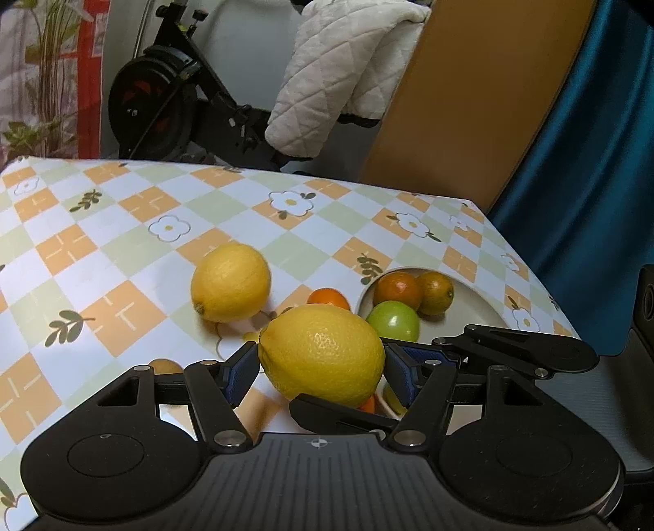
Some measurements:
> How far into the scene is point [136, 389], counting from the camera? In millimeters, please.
81 millimeters
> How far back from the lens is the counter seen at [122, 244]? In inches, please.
9.7 inches
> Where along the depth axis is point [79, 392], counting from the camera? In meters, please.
0.149 meters
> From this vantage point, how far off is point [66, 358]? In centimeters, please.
15.9 centimeters
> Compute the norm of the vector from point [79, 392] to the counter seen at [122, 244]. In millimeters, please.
148 millimeters
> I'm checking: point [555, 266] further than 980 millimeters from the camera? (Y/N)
N
